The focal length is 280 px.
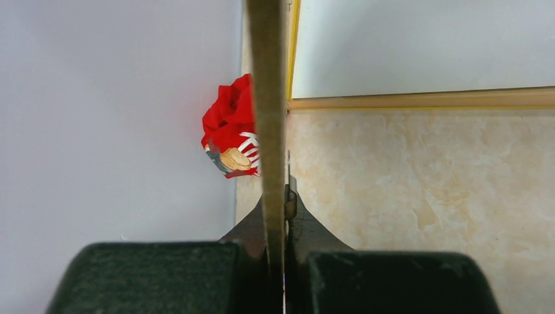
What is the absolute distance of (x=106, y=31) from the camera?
21.38 inches

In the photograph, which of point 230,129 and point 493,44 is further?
point 230,129

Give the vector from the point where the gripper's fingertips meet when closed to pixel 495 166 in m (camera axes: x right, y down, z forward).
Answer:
(0.250, -0.008, 0.178)

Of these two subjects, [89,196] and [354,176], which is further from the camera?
[89,196]

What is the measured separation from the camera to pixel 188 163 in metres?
0.67

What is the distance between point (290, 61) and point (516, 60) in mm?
365

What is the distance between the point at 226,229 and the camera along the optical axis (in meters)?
0.74

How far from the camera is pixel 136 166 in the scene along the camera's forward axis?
59.0 centimetres

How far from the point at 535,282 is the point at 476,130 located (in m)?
0.17

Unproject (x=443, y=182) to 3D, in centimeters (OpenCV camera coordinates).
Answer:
(21.1, 3.4, 36.8)

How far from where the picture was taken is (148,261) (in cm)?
3.2

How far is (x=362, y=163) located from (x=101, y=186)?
49.6 centimetres

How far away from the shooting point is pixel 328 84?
50.6 cm

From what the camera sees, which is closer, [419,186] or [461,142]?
[461,142]

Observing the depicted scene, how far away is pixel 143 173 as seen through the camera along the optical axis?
59.9cm

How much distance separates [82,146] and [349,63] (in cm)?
51.0

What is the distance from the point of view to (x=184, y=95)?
2.142 feet

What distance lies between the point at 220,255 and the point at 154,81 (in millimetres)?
657

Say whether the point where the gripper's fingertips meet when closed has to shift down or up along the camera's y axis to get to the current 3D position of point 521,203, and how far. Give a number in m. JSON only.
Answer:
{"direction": "down", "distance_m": 0.032}

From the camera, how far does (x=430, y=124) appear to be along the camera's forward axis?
0.38 meters

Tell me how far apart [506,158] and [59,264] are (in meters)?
0.72

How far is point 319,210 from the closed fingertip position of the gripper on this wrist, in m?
0.39

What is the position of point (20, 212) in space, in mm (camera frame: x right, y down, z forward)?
(-441, 93, 471)

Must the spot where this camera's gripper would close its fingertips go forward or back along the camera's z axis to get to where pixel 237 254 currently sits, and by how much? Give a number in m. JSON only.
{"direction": "back", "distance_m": 0.116}

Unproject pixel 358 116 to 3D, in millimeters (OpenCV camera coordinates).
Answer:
(126, -66, 463)

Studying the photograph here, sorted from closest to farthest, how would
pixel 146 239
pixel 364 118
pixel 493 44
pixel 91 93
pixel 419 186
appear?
pixel 493 44 < pixel 419 186 < pixel 364 118 < pixel 91 93 < pixel 146 239

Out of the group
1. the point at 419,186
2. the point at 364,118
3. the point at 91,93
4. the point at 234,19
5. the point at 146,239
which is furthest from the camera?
the point at 234,19
